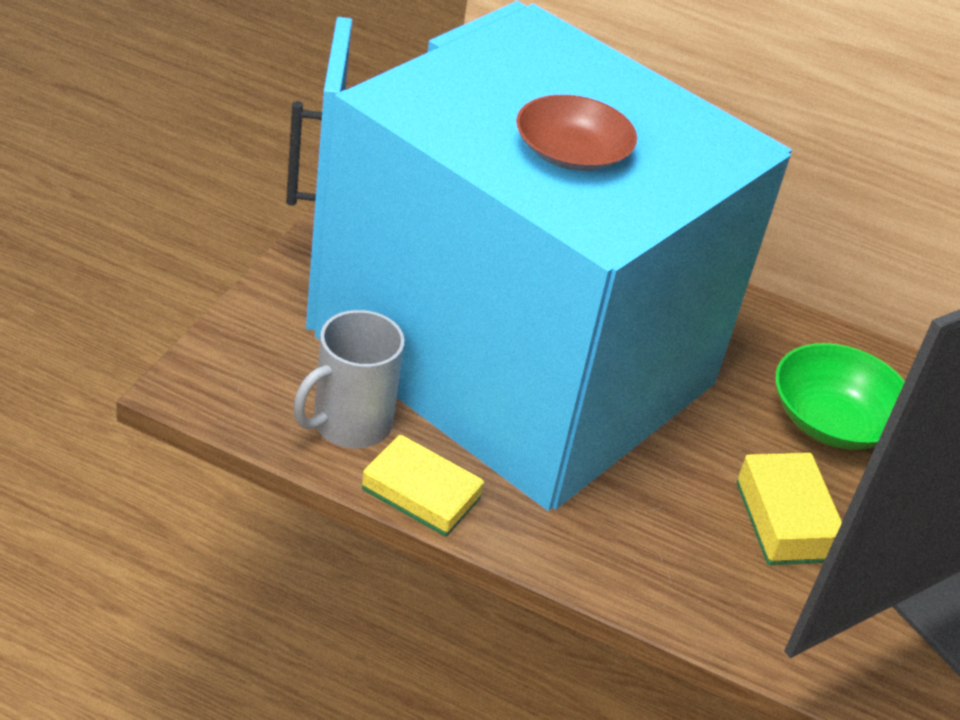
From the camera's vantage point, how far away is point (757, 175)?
1.334 metres

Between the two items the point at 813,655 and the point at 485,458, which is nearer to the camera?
the point at 813,655

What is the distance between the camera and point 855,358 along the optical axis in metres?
1.565

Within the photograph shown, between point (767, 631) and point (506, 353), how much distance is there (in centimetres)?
33.5

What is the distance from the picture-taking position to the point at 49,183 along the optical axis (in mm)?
2652

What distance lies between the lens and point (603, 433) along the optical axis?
138.7 centimetres

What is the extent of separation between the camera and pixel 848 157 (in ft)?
6.022

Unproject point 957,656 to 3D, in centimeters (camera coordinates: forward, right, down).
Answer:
(132.4, 41.8, 26.0)

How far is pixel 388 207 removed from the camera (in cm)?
135.7

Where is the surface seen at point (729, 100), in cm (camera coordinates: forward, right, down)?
(186.0, 30.7, -31.9)

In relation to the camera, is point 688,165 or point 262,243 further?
point 262,243

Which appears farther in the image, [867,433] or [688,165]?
[867,433]

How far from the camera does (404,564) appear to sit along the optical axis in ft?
6.993

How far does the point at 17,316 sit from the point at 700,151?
4.603ft

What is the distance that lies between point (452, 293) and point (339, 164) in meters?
0.160

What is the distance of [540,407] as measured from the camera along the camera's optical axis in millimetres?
1338

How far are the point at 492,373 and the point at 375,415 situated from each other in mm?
121
